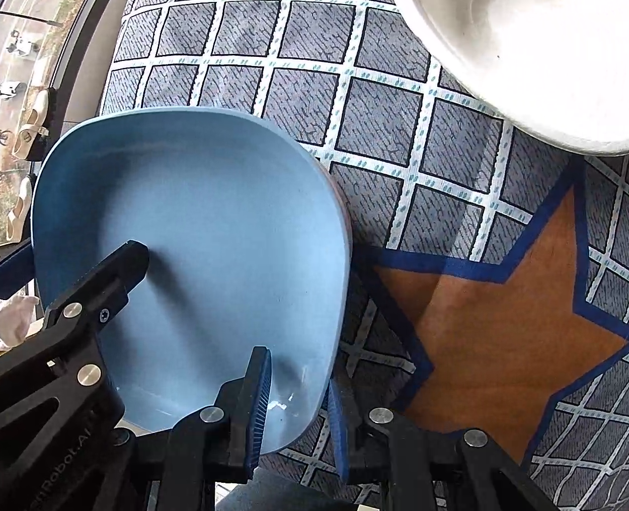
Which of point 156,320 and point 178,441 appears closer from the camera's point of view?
point 178,441

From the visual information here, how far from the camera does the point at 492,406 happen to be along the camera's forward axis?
0.183 meters

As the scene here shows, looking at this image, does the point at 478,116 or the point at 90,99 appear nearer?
the point at 478,116

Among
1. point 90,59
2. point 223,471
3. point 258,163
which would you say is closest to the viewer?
point 223,471

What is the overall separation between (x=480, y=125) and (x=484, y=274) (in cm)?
9.0

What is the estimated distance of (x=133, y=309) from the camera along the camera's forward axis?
5.72 inches

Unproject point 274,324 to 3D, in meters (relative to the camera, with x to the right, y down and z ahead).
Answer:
(-0.017, 0.030, 0.133)

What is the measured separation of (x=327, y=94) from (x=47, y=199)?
0.170 m

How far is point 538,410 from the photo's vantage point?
17.3 cm

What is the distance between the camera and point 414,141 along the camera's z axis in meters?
0.165

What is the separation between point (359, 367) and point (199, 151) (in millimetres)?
168

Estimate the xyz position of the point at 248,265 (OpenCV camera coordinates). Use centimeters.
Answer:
(-2.9, 0.4, 13.2)

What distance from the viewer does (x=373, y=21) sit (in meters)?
0.153

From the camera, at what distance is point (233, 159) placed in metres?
0.117

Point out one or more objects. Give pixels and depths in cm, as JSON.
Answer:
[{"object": "orange star", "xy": [509, 329], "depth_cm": 17.1}]

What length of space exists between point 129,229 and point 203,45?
150 millimetres

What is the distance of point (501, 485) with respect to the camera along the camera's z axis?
4.8 centimetres

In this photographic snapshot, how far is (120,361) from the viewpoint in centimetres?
14.6
